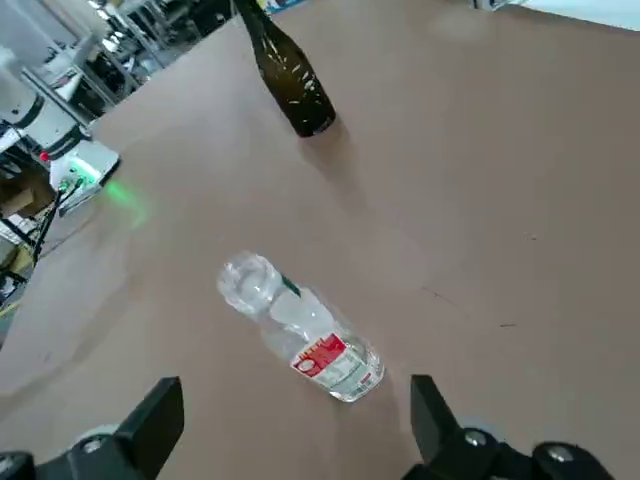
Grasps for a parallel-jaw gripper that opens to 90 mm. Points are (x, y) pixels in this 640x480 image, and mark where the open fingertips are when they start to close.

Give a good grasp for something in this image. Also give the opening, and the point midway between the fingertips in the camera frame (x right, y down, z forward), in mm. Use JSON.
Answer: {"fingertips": [[241, 335], [299, 270]], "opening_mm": 62, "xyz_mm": [-37, 44, 284]}

